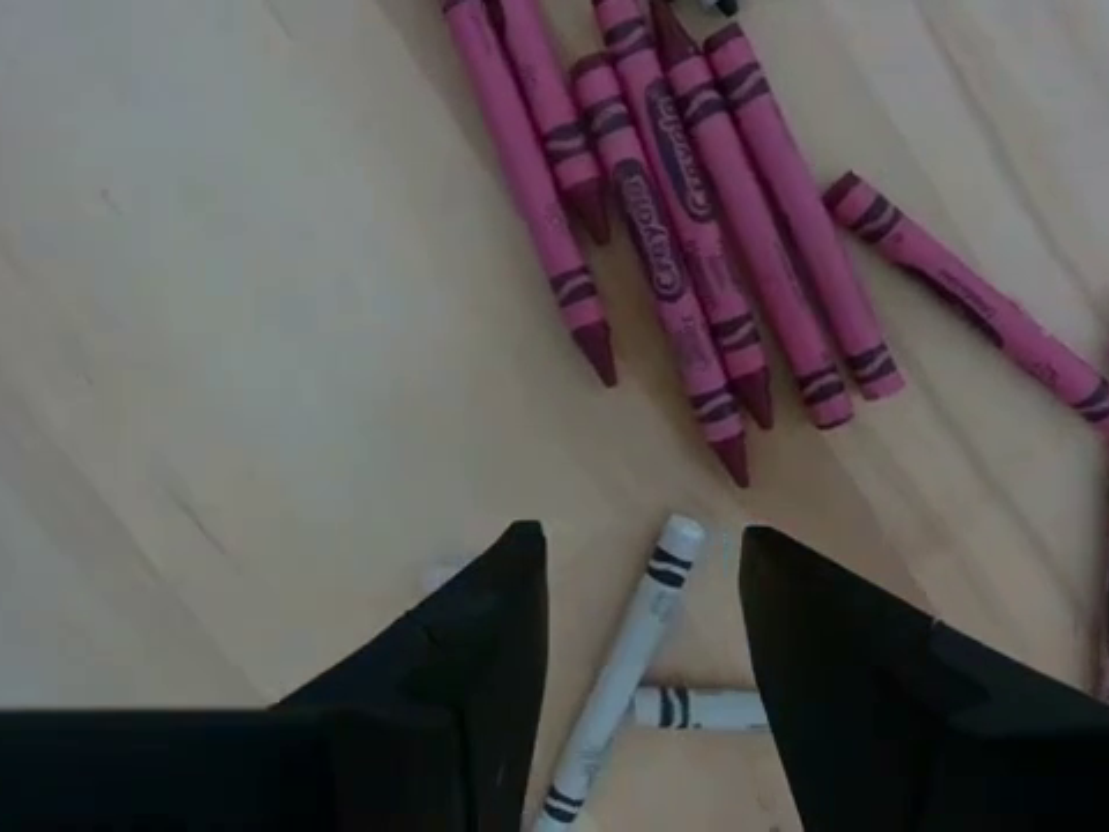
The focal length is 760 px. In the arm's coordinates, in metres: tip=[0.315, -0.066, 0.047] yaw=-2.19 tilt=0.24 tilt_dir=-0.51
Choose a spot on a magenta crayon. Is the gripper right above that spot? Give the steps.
Magenta crayon: pixel (599, 88)
Spot straight below the gripper: (639, 474)
Gap right in the picture ≈ -0.009 m
Gap up in the picture ≈ 0.078 m
Picture right, in the arm's axes = (cos(yaw), sin(yaw)) = (cos(-2.19), sin(-2.19)) = (-0.580, -0.814)
Picture up, in the arm's axes = (-sin(yaw), cos(yaw)) = (0.814, -0.580)
Move = gap right × picture right + gap up × picture up = -0.009 × (-0.580, -0.814) + 0.078 × (0.814, -0.580) = (0.069, -0.038) m
New position = tip + move = (0.315, -0.066) + (0.069, -0.038) = (0.384, -0.104) m
Distance to move = √(0.069² + (-0.038)²) = 0.079 m
Lined up (within 0.02 m)? 0.079 ≥ 0.02, so no
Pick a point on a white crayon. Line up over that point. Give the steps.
White crayon: pixel (680, 544)
Spot straight below the gripper: (639, 474)
Gap right in the picture ≈ 0.009 m
Gap up in the picture ≈ -0.014 m
Picture right, in the arm's axes = (cos(yaw), sin(yaw)) = (cos(-2.19), sin(-2.19)) = (-0.580, -0.814)
Picture up, in the arm's axes = (-sin(yaw), cos(yaw)) = (0.814, -0.580)
Move = gap right × picture right + gap up × picture up = 0.009 × (-0.580, -0.814) + (-0.014) × (0.814, -0.580) = (-0.017, 0.001) m
New position = tip + move = (0.315, -0.066) + (-0.017, 0.001) = (0.298, -0.065) m
Distance to move = √((-0.017)² + 0.001²) = 0.017 m
Lined up to begin with (within 0.02 m)? 0.017 < 0.02, so yes
